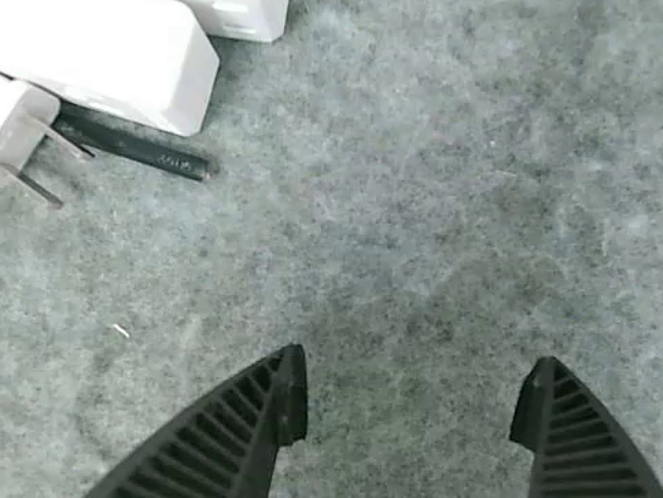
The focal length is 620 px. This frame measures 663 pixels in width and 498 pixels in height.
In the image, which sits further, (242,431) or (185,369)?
(185,369)

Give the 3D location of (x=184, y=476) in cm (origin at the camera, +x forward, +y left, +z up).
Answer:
(9.1, 2.1, -3.3)

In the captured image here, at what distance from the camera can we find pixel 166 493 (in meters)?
0.088

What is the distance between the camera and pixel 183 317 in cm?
14.0

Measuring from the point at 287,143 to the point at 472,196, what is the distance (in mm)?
45

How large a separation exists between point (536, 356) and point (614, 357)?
0.017m

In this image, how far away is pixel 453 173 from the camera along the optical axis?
14.2cm

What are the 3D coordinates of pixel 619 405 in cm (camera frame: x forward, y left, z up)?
(13.4, -6.4, -3.5)

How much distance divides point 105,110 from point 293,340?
0.218 ft

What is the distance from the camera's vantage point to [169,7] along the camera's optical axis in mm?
120

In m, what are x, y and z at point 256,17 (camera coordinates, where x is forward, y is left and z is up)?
(0.132, 0.016, 0.048)

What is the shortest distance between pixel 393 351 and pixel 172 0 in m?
0.084

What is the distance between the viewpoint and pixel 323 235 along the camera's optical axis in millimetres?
141

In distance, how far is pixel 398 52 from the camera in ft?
0.482

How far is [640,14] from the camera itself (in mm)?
146

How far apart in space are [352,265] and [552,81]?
0.210 feet

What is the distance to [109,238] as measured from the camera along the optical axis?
0.470 ft

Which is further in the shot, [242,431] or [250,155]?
[250,155]

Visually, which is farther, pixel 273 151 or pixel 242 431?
pixel 273 151

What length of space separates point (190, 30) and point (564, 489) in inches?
4.06

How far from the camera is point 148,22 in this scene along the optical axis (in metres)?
0.120
